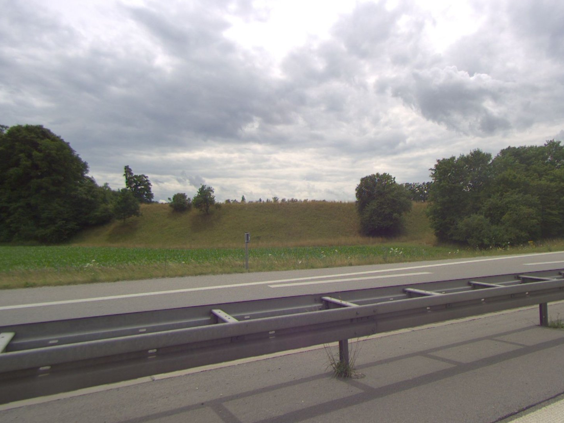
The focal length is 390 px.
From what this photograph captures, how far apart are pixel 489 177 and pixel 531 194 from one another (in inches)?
341

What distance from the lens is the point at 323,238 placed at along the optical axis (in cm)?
7165

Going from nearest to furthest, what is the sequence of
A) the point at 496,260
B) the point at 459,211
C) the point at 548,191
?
the point at 496,260 → the point at 548,191 → the point at 459,211

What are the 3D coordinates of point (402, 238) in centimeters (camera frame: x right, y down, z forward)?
(2165, 466, 6788)

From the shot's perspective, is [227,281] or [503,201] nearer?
[227,281]

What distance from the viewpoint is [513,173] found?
189 ft

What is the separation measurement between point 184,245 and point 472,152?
182ft

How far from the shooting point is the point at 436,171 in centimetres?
6260

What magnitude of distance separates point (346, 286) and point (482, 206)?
55038 mm

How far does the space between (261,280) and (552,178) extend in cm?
6224

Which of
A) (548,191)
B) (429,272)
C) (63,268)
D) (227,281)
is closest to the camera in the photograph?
(227,281)

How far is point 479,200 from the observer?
59914 mm

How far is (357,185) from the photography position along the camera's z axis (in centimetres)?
7827

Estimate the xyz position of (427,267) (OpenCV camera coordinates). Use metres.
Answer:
(5.17, 1.90, 13.35)

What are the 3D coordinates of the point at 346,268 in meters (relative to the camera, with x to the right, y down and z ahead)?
(2.23, 1.86, 13.01)

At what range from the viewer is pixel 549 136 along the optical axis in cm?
6761

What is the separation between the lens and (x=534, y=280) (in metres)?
5.22

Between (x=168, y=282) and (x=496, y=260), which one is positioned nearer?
(x=168, y=282)

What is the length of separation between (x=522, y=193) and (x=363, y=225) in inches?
1117

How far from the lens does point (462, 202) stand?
61.2m

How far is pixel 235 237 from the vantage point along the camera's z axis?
7831 centimetres

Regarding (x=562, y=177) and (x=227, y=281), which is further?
(x=562, y=177)

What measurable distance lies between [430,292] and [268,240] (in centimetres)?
7036
